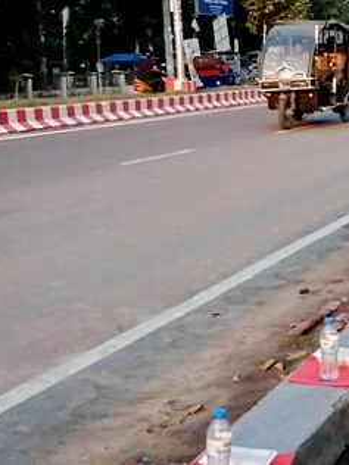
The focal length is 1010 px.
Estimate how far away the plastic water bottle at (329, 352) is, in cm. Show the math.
Endpoints: (329, 316), (328, 380)
Actual size ≈ 26.2 cm
Size in the image = √((329 − 328)² + (380 − 316)²) = 64 px
Distance from the camera = focal length × actual size ÷ size in the image = 1010 × 26.2 ÷ 64 = 413.5 cm
